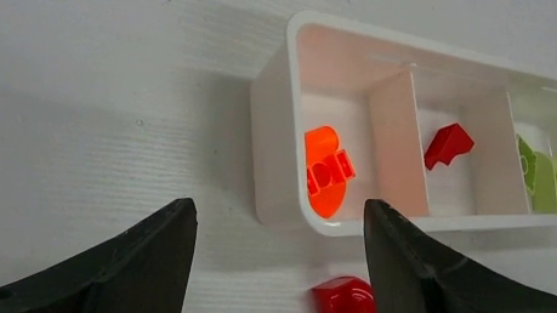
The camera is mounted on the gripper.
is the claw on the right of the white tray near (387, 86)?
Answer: No.
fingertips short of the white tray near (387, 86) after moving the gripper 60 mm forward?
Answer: Yes.
